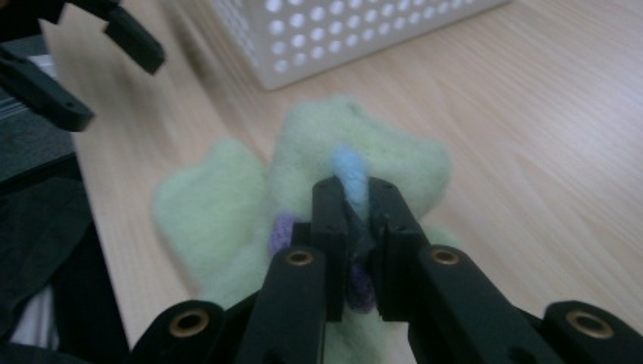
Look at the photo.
please estimate depth for the surface at (567, 126) -> The depth is 23.3 centimetres.
Which of the surface at (361, 279) or the surface at (572, 125) is the shorter distance from the camera? -> It's the surface at (361, 279).
Between the surface at (263, 264) and the surface at (552, 294), how much farther out is the latter? -> The surface at (552, 294) is farther by 4.1 centimetres.
How far away from the viewer does the surface at (297, 279) sit? -> Its depth is about 6.2 centimetres.
How much distance separates the camera from the surface at (364, 106)? -> It's about 24.4 centimetres away.
